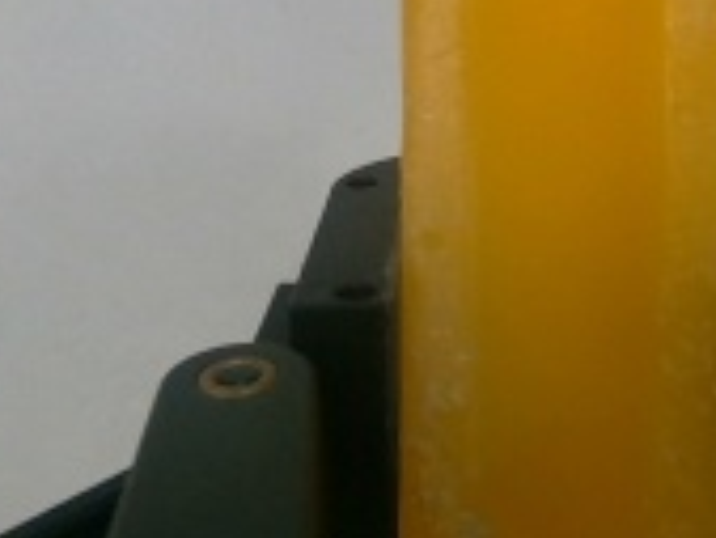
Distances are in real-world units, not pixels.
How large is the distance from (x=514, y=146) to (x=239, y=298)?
0.412ft

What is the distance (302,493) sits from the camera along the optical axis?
0.065 meters

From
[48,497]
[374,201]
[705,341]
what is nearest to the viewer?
[705,341]

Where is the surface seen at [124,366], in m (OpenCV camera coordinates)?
(-0.047, 0.020, 0.199)

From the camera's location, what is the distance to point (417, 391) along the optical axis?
83 millimetres

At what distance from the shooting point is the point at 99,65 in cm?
21.1

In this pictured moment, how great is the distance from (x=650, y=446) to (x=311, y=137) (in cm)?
13.9

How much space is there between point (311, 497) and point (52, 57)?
0.170 metres

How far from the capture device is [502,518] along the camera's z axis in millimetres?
81

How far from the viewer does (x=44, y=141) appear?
20.8 cm

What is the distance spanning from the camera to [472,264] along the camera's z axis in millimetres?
83

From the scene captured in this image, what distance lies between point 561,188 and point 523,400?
19 mm

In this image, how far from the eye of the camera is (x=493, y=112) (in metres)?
0.083

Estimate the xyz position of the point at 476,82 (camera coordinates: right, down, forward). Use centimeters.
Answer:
(1.1, -1.7, 8.3)

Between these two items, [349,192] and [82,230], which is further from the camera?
[82,230]

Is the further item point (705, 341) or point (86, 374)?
point (86, 374)

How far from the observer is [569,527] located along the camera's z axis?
8.0 centimetres

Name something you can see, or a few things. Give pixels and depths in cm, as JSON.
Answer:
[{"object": "yellow sponge", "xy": [578, 260], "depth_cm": 8.1}]
